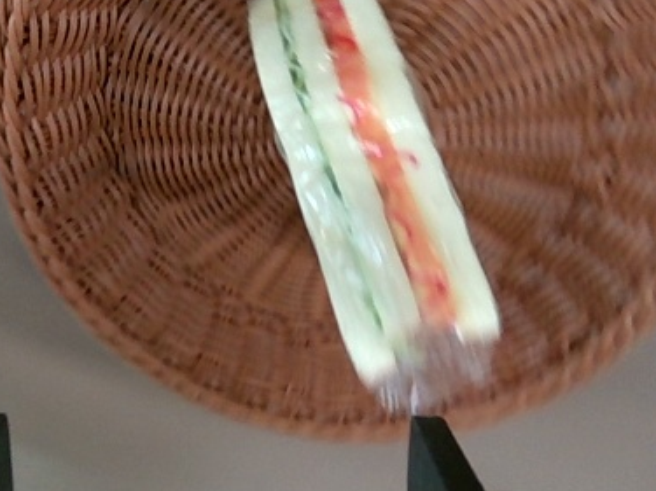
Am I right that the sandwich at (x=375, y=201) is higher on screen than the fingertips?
Yes

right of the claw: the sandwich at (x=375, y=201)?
Yes

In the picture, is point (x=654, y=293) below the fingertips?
No

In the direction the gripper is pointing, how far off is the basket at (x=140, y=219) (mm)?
180 mm

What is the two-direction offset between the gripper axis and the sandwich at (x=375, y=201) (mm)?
Right: 49 mm, up: 43 mm

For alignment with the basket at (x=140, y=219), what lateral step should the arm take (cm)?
Left: 4.9 cm

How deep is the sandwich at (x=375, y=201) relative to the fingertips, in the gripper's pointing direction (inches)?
2.8 in

